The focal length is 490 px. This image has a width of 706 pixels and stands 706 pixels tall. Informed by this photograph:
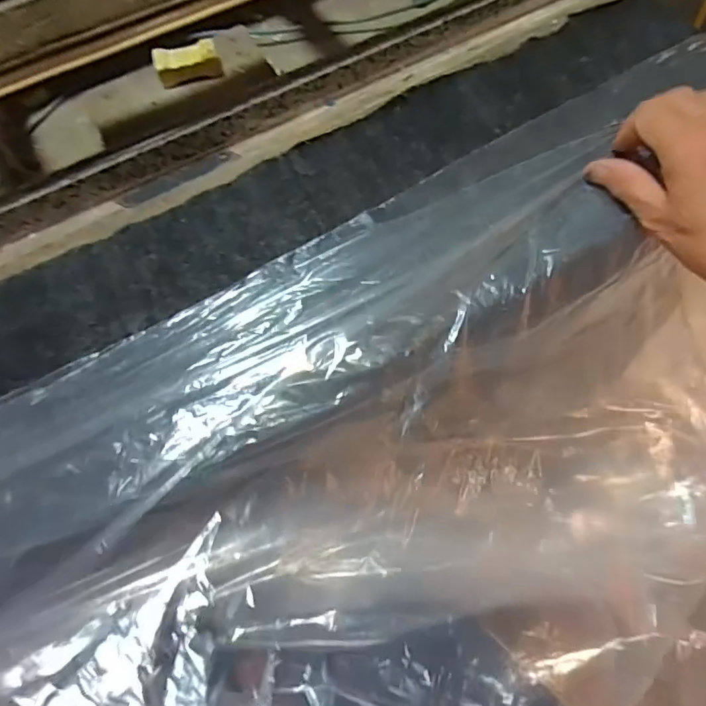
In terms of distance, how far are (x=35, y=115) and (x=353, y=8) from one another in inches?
11.71

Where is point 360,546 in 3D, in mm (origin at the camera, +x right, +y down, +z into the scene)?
(6, 152, 387)

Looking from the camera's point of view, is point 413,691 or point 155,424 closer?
point 155,424

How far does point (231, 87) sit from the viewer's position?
1.277 ft

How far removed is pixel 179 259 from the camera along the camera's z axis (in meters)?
0.356

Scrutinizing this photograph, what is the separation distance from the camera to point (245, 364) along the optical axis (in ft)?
1.022

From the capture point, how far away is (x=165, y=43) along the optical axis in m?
0.419

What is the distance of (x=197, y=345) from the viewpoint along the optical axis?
324 millimetres

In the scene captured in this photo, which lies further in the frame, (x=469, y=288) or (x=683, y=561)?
(x=683, y=561)

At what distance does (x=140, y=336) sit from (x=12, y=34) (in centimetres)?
18.9

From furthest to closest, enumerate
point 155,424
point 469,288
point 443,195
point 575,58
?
point 575,58 → point 443,195 → point 469,288 → point 155,424

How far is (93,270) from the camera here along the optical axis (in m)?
0.355

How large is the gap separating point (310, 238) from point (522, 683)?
1.133 feet

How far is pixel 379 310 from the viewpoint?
33.2 cm

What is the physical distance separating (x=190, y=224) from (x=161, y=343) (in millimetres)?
98

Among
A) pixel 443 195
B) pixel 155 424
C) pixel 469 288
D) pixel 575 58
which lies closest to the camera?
pixel 155 424

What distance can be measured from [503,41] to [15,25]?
36.4cm

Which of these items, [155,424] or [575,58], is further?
[575,58]

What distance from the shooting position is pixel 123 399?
0.317 meters

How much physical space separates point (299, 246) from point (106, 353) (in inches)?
5.91

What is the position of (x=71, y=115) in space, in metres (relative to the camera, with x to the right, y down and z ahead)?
(-0.240, -0.203, 0.421)

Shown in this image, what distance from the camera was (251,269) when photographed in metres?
0.350

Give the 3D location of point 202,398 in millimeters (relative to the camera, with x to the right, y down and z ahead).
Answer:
(-92, 28, 302)
